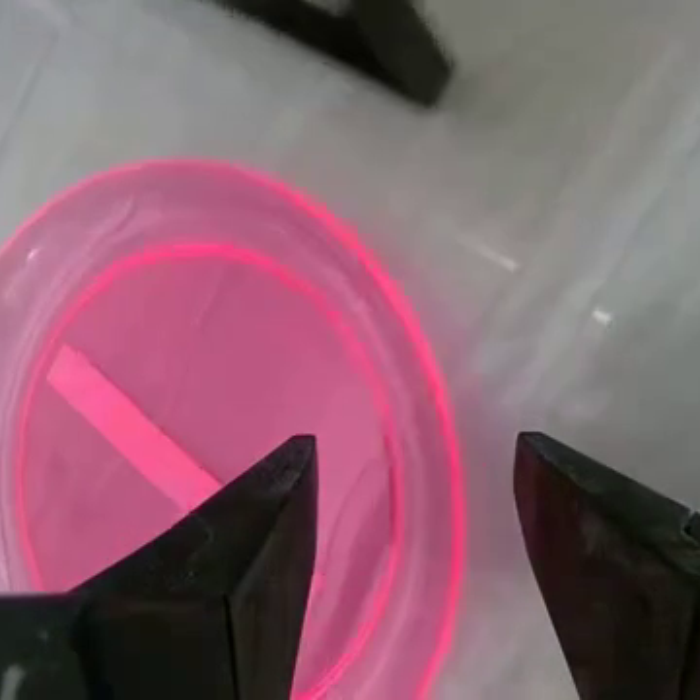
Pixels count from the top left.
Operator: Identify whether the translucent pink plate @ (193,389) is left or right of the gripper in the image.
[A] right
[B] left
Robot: B
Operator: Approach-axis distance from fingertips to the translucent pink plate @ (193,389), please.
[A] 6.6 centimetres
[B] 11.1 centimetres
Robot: A
